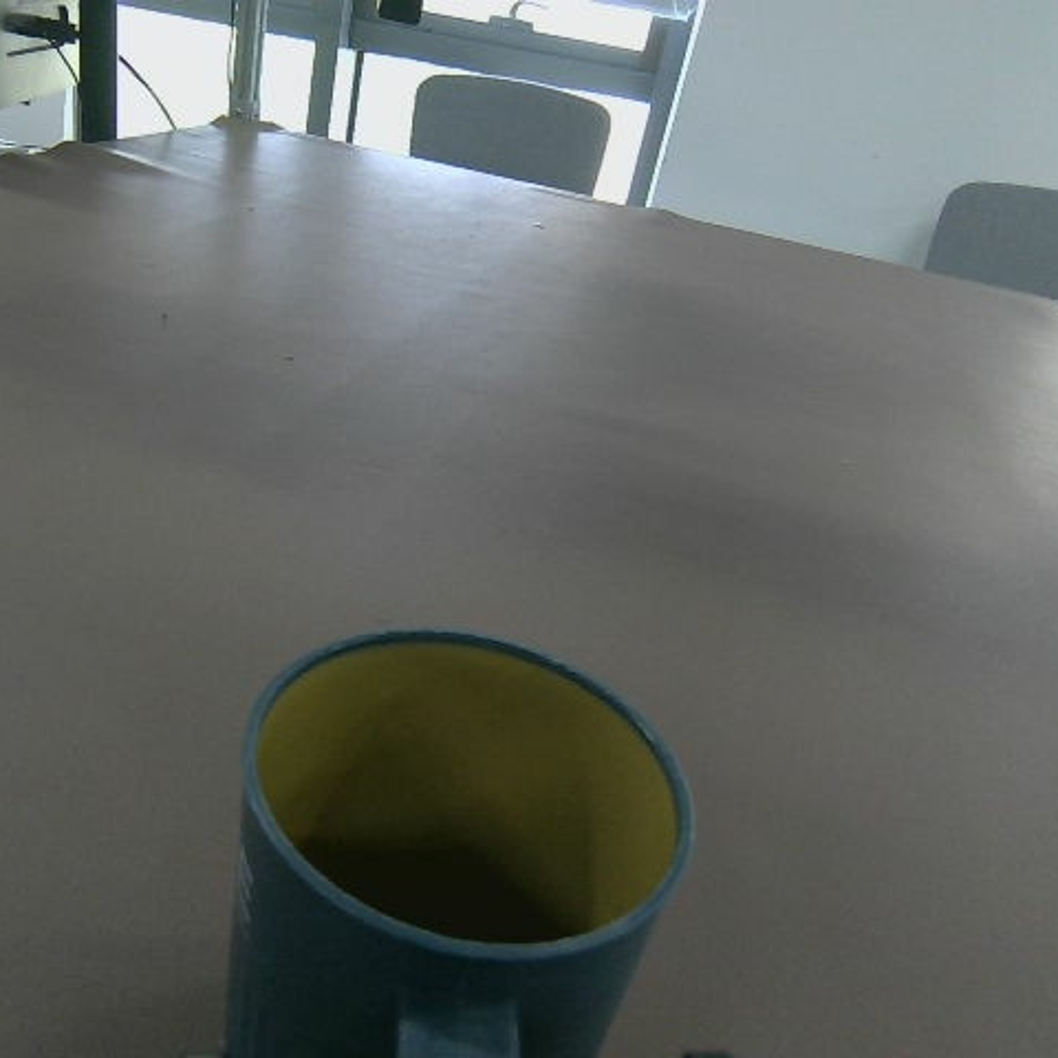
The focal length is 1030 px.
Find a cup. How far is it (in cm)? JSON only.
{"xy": [466, 832], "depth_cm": 23.6}
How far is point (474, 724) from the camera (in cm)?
22.3
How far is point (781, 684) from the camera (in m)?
0.397
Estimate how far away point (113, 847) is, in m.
0.280
